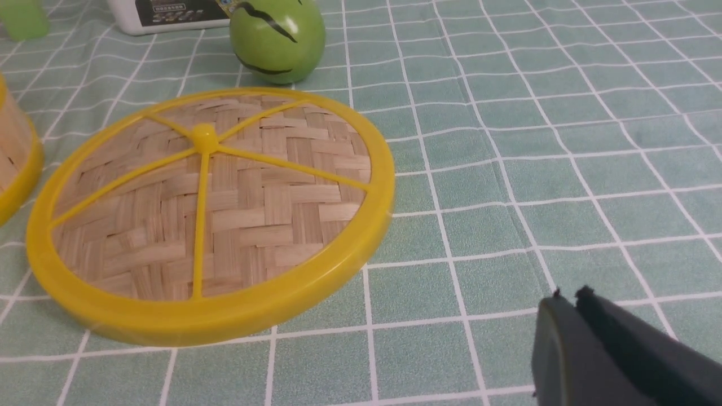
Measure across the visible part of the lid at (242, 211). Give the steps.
Actual size ≈ 21.3 cm
Edges: (27, 248), (394, 186)
Apparent size = sqrt((394 - 27)^2 + (248 - 186)^2) = 372 px
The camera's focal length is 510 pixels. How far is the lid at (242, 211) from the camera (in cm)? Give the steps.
Depth = focal length * actual size / apparent size = 510 * 21.3 / 372 = 29.2 cm
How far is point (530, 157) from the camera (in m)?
0.353
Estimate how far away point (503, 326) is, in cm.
25.7
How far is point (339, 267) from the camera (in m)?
0.270
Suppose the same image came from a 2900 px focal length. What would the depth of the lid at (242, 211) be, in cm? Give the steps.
Depth = focal length * actual size / apparent size = 2900 * 21.3 / 372 = 166.0 cm
